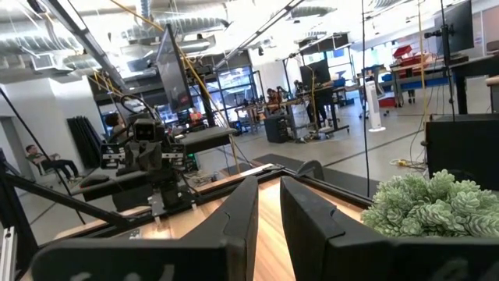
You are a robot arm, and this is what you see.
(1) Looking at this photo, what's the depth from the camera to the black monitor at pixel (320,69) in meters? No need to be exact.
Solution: 4.36 m
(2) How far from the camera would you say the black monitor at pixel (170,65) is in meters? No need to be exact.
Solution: 1.23 m
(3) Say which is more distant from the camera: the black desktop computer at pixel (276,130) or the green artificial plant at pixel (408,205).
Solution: The black desktop computer
